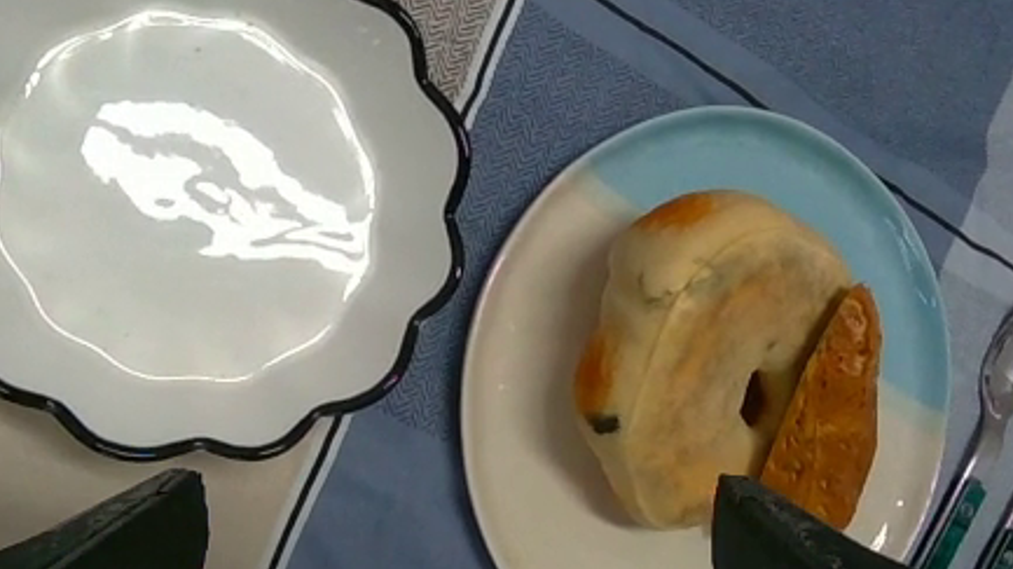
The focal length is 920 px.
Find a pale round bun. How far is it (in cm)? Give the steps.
Pixel: (721, 293)
Edge pixels: (619, 496), (763, 199)
Size in pixels = sqrt((763 - 619)^2 + (496 - 199)^2) = 330 px
Physical size ≈ 10.1 cm
Distance = focal length * physical size / size in pixels = 920 * 10.1 / 330 = 28.2 cm
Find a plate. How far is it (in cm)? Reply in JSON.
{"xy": [174, 188], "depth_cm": 25.8}
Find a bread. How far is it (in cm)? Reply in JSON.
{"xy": [819, 457], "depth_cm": 29.7}
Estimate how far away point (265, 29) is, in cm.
26.1
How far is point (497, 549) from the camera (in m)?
0.300
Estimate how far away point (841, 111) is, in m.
0.352
